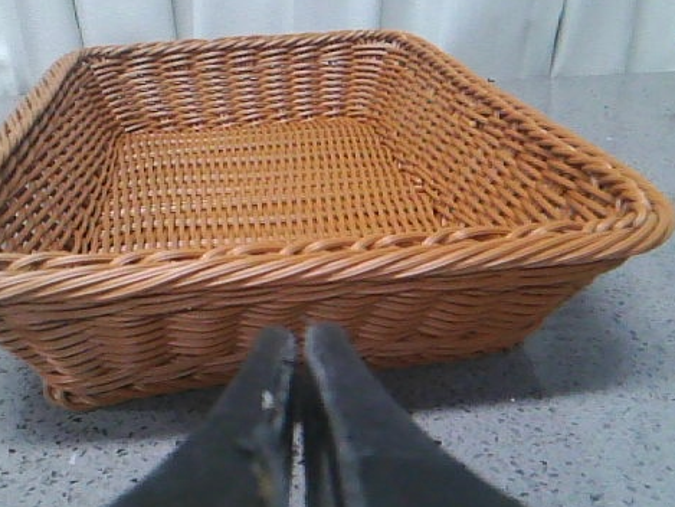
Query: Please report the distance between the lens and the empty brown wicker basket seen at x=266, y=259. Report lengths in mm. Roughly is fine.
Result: 198
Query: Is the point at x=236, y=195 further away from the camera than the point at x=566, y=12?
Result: No.
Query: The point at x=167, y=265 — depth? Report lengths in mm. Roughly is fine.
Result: 193
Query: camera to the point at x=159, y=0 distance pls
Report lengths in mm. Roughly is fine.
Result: 596
